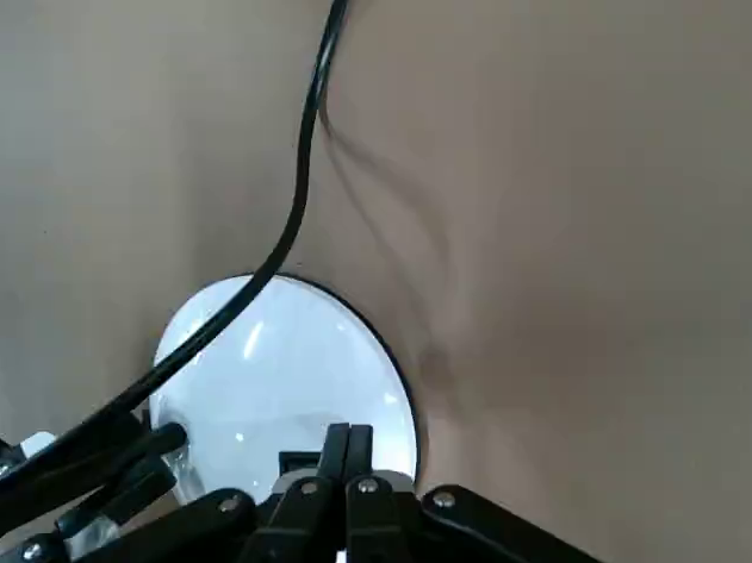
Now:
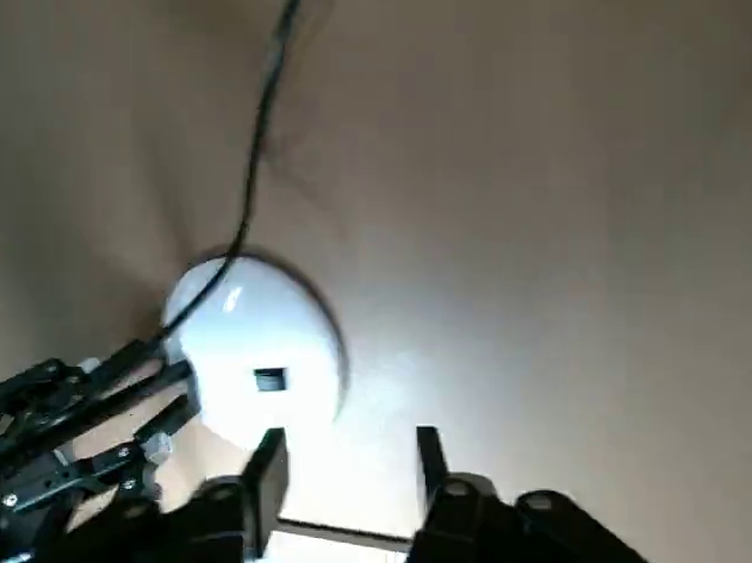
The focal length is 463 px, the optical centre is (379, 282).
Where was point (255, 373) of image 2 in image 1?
[282, 456]
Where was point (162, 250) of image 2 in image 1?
[165, 268]
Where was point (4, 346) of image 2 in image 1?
out of view
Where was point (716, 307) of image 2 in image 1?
out of view
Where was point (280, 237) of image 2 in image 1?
[335, 248]
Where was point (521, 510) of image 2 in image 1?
on the gripper
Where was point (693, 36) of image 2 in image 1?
out of view
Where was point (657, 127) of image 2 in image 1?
out of view
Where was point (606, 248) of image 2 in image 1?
out of view
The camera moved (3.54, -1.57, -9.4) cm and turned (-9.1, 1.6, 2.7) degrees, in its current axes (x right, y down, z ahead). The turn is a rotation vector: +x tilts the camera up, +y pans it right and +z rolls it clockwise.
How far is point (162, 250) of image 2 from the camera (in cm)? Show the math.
Match in image 1: (165, 268)
Lens distortion: small
Corrected for the turn = (165, 268) rotated by (9.1, -1.6, -2.7) degrees = (143, 204)
Disparity in y = 204 − 250 = -46 px
Pixels from centre = 204 − 282 = -78 px
Depth = (focal length × move down − pixels from centre × move ahead) ÷ disparity = (463 × (-1.57) − (-78) × (-9.4)) ÷ (-46) = (-726.91 − 733.2) ÷ (-46) = -1460.11 ÷ (-46) = 31.7 cm
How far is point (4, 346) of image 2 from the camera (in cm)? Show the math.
Match in image 1: out of view, so can't triangulate
Estimated depth ≈ 41.8 cm
